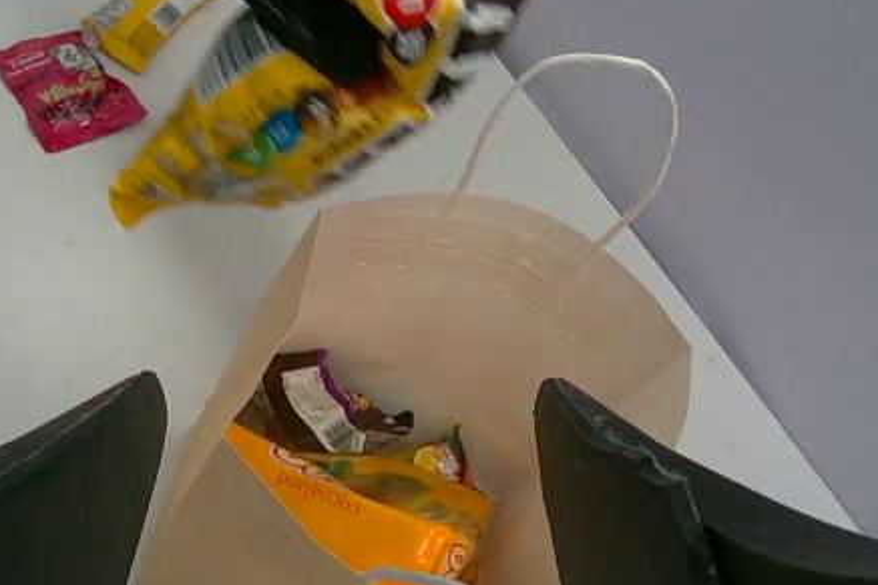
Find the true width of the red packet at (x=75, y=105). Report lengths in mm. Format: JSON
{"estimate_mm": 70}
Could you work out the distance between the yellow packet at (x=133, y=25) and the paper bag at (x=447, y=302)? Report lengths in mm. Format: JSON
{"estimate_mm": 422}
